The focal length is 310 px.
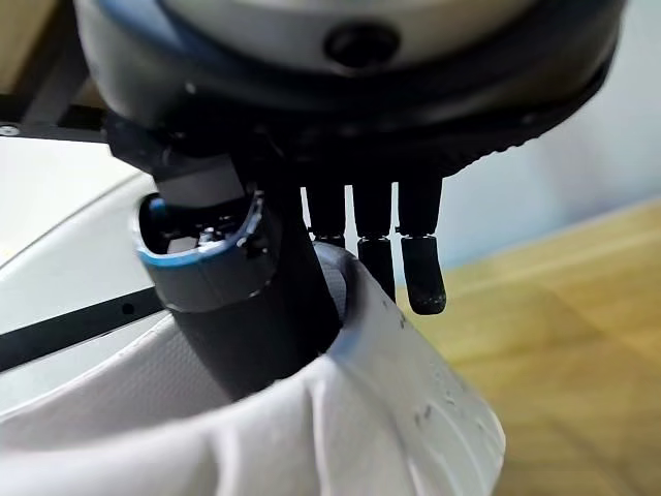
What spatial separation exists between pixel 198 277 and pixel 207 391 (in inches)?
2.63

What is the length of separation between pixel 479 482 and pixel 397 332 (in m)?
0.047

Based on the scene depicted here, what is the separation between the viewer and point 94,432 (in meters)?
0.088

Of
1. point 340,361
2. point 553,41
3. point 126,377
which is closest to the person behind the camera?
point 553,41

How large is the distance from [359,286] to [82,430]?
0.089m

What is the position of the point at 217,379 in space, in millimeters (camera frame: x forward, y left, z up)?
(73, 27, -29)

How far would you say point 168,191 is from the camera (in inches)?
2.41

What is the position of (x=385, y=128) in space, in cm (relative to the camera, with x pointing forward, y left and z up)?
(5.4, -1.0, 2.2)

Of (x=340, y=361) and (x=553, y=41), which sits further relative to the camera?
(x=340, y=361)

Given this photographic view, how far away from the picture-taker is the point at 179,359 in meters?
0.104

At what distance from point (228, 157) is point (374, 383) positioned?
54mm

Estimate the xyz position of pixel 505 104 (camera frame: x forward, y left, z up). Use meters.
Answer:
(0.051, -0.029, 0.025)

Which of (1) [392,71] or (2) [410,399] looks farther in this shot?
(2) [410,399]

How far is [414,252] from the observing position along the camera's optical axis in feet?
0.453

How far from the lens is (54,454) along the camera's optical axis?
0.073 meters

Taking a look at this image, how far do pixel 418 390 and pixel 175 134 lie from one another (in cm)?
7.7

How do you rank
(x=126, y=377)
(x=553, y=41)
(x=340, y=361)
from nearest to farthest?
(x=553, y=41)
(x=340, y=361)
(x=126, y=377)

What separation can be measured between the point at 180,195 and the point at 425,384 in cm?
7.2

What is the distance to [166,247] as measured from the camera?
0.061 metres

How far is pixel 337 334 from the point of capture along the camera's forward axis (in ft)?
0.256

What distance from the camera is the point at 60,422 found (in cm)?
8.5

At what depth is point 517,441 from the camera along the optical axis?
0.449ft

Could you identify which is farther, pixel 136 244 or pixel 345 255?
pixel 345 255
